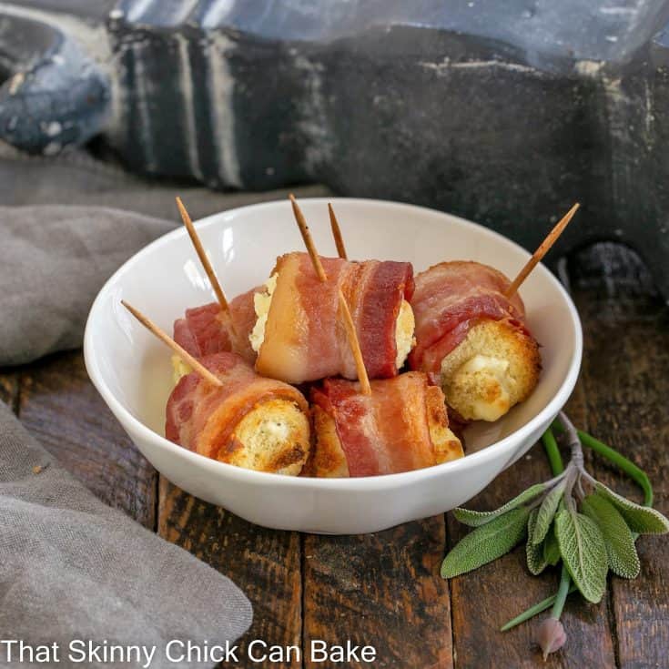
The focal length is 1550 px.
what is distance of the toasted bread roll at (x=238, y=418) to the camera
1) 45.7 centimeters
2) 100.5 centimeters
1
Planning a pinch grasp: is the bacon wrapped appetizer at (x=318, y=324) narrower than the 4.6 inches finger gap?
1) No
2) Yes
2
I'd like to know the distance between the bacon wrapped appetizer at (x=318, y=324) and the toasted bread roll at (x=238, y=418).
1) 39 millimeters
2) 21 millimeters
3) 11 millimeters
1
